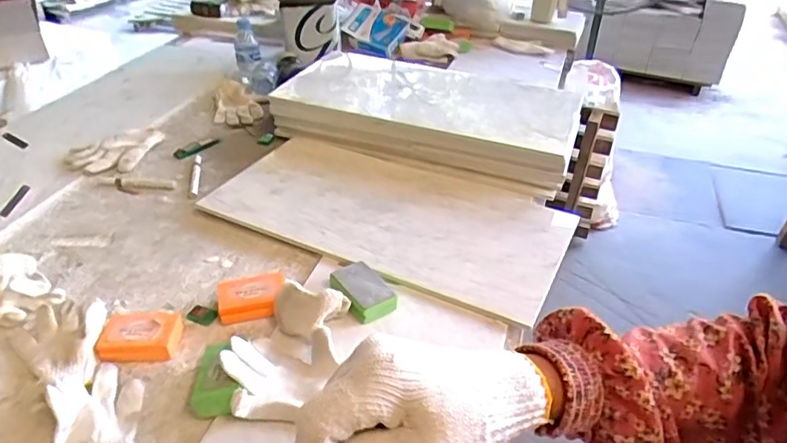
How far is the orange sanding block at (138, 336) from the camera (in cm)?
77.0
